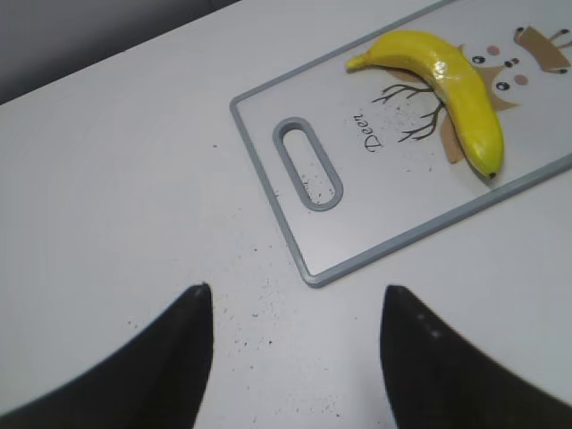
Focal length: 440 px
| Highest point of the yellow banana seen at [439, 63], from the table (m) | 0.041 |
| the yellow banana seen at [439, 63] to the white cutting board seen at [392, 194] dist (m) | 0.125 |
